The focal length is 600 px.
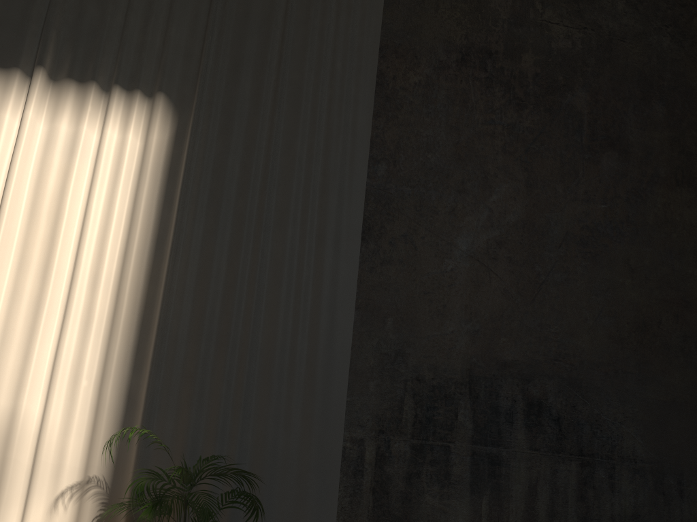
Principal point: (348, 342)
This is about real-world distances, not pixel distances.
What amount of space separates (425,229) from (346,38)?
2.01m

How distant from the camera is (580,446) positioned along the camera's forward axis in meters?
5.42

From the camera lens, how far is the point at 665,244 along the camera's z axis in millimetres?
6017

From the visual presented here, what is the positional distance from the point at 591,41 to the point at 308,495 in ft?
18.3

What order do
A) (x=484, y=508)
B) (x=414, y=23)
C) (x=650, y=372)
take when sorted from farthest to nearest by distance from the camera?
(x=414, y=23) → (x=650, y=372) → (x=484, y=508)

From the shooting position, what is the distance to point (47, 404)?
15.2 ft

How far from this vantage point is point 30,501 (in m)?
4.46

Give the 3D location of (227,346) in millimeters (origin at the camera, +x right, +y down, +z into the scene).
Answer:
(-1001, 37, 4930)

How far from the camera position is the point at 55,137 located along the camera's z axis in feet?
16.8

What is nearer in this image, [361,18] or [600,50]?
[361,18]

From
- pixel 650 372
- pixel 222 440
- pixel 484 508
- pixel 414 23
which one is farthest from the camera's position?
pixel 414 23

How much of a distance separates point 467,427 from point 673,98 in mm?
4307

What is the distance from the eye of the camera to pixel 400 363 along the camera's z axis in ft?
17.5

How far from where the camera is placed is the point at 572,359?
5.59 metres

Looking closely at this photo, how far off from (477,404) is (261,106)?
3349 millimetres

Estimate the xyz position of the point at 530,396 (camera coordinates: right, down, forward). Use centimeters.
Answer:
(166, 50, 545)

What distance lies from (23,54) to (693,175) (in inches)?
259

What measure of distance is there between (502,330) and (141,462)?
333cm

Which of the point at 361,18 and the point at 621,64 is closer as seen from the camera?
the point at 361,18

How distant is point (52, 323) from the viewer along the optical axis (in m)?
4.85

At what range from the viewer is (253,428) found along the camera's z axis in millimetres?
4896

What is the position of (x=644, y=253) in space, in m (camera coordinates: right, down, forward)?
(2.95, -0.88, 5.96)

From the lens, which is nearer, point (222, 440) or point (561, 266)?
point (222, 440)
